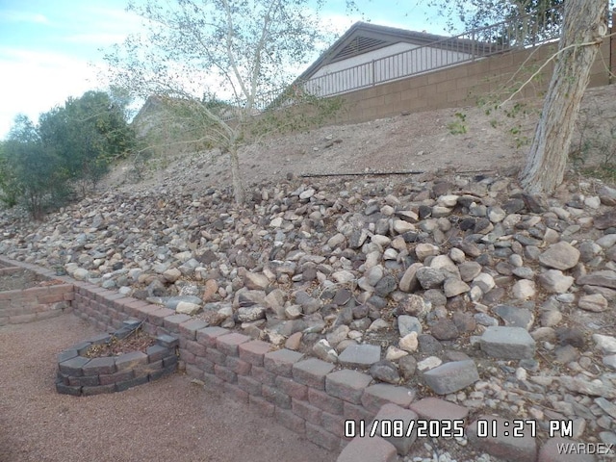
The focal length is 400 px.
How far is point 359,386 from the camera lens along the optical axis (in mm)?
1950

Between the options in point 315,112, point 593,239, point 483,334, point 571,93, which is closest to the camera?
point 483,334

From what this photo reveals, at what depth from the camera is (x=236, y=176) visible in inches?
217

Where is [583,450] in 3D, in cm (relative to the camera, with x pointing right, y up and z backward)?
(99, -79, -145)

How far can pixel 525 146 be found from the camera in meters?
4.33

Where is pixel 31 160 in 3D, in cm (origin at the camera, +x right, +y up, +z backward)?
(-564, 144, -822)

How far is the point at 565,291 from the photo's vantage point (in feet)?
7.72

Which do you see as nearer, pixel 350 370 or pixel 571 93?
pixel 350 370

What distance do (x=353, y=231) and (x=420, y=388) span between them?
176 centimetres

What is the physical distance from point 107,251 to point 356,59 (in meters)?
9.42

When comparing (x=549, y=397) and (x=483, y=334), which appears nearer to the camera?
(x=549, y=397)

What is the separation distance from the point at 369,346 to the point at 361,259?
100cm

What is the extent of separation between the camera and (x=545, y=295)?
2.38 m

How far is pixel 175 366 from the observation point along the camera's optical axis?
3020mm

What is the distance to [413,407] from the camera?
1.77 m

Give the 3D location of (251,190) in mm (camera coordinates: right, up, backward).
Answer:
(-812, 590, -5816)

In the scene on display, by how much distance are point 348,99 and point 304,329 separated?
5.81m

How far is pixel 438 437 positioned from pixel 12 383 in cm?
302

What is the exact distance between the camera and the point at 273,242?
407 cm

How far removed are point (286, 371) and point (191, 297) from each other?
146 centimetres

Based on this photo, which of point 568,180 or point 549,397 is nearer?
point 549,397

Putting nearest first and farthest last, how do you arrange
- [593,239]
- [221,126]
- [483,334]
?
[483,334], [593,239], [221,126]

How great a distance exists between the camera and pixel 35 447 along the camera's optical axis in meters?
2.25
